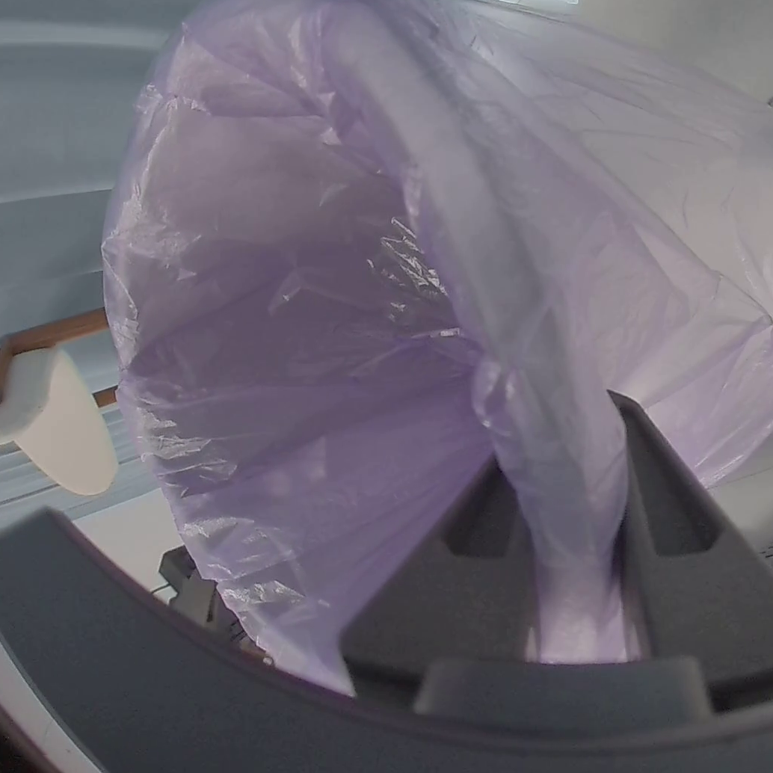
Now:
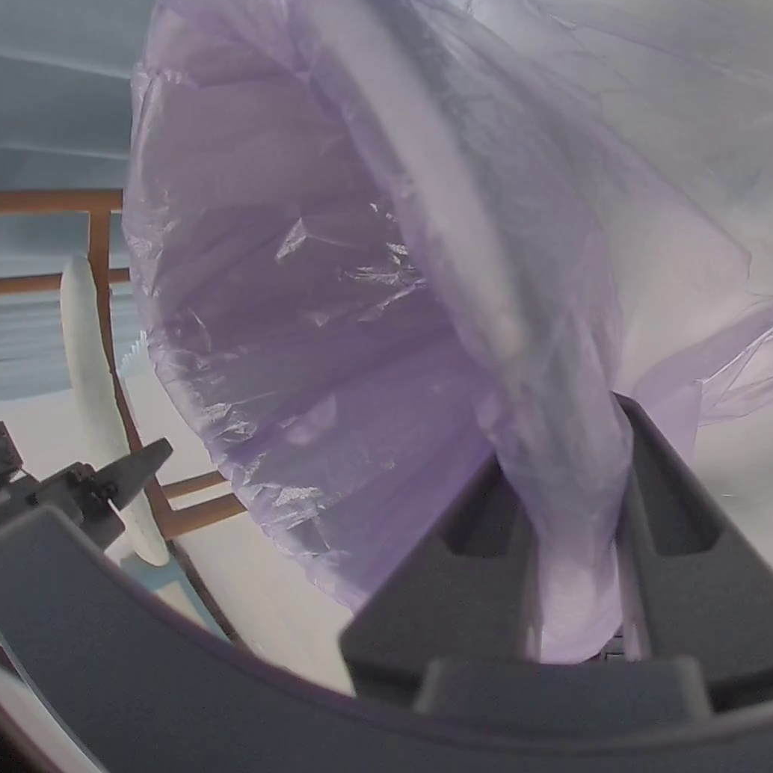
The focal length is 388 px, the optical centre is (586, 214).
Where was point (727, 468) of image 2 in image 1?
out of view
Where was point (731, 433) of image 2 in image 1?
out of view
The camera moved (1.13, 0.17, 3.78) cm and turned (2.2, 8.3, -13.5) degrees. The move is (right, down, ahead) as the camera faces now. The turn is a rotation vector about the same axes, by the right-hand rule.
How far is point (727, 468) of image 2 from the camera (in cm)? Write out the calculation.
Match in image 1: out of view, so can't triangulate
Depth ≈ 41.1 cm
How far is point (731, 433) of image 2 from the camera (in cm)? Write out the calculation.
Match in image 1: out of view, so can't triangulate
Depth ≈ 41.0 cm
